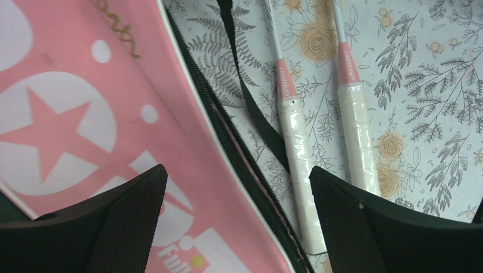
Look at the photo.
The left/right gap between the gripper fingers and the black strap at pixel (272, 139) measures 0.036 m to the right.
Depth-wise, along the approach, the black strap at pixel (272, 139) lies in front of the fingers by 0.096 m.
